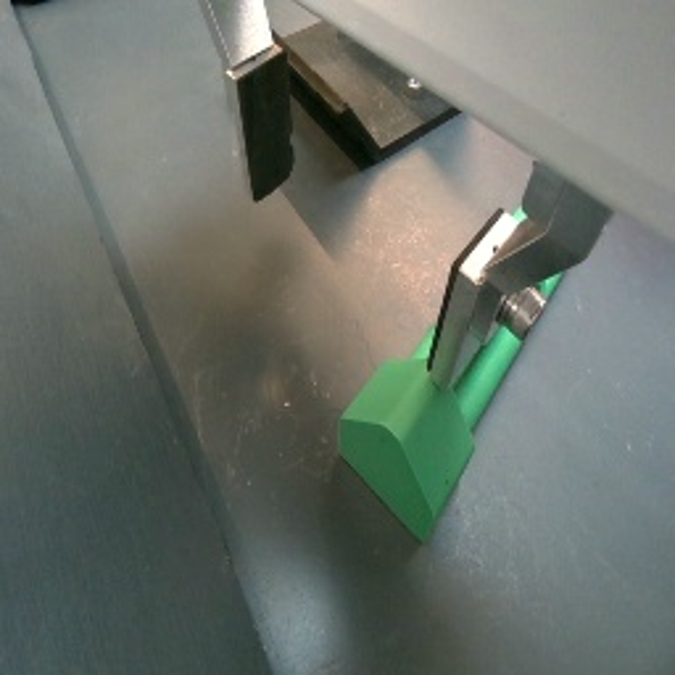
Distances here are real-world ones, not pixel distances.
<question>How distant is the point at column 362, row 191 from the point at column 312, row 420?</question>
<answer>~10.9cm</answer>
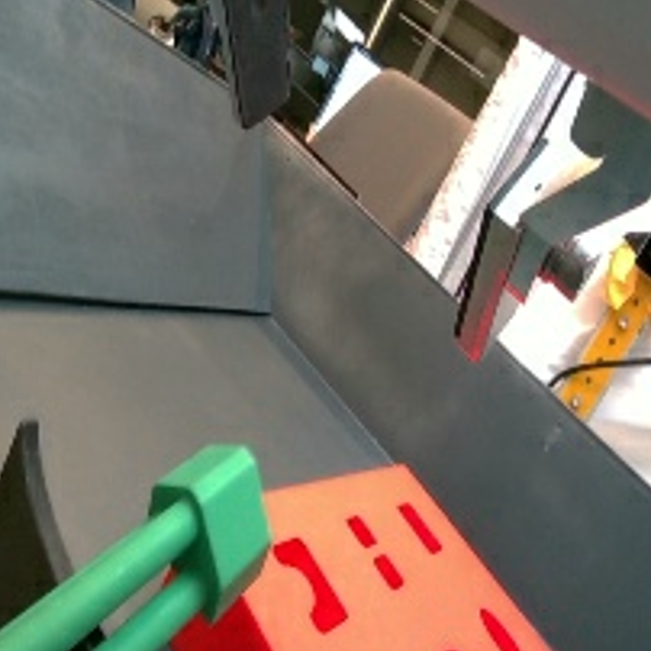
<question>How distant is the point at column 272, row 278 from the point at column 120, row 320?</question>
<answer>~24.3cm</answer>
